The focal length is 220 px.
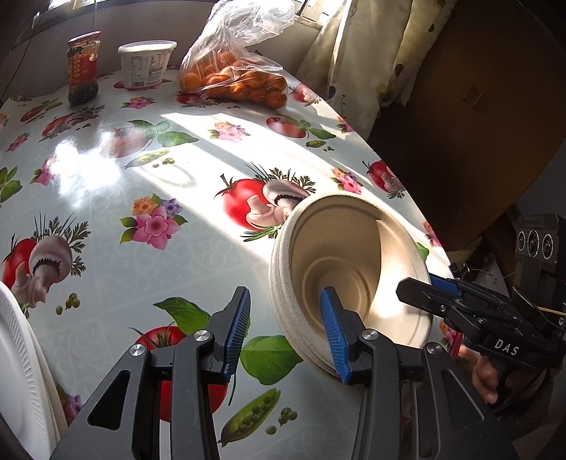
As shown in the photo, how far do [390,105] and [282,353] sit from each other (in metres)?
1.07

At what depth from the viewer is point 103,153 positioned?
18.1 centimetres

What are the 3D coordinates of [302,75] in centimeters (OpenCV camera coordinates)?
(6.7, -53.0, 62.4)

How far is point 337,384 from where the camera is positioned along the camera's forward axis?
5.34 inches

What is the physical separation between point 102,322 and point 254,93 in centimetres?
39.4

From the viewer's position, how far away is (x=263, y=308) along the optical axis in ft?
0.51

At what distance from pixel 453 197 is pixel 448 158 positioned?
17.6cm

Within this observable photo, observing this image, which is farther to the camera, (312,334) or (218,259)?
(218,259)

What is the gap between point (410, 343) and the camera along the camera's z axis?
119mm

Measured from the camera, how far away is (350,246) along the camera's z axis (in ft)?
0.58

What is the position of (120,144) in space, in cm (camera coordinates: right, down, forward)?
(-19.4, -10.4, 19.7)

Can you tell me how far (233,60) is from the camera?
0.30 meters

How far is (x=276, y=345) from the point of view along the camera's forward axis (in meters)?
0.14

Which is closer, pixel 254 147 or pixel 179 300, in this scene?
pixel 179 300

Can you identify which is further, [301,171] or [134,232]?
[301,171]

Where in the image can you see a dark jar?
(83, 67)

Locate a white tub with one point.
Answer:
(146, 65)

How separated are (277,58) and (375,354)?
0.79 m

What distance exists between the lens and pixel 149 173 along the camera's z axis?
18.9cm

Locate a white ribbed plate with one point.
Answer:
(18, 373)
